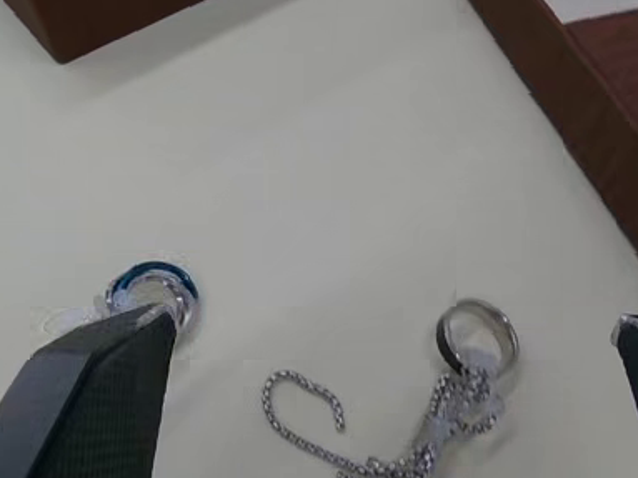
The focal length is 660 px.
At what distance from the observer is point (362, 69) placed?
0.22m

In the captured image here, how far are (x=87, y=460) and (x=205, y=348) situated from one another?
95 mm

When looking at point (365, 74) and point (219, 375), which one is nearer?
point (219, 375)

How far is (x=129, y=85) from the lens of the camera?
0.22 m

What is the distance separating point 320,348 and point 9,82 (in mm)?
139

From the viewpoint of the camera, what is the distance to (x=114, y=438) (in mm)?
76

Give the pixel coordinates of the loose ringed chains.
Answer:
[442,412]

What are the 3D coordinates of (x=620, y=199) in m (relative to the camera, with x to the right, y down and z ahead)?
(0.087, -0.012, 0.185)

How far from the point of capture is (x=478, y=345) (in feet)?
0.53

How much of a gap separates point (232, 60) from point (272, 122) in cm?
3.1

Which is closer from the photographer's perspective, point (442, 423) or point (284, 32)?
point (442, 423)

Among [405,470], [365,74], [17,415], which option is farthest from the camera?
[365,74]

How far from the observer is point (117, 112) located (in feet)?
0.69

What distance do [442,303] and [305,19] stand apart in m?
0.12

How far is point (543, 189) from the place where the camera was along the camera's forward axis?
0.19 metres

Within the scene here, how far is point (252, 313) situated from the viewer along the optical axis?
16.9 centimetres

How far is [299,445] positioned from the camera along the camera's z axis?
0.15 meters

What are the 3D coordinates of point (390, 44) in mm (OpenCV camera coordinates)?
(25, -67, 228)
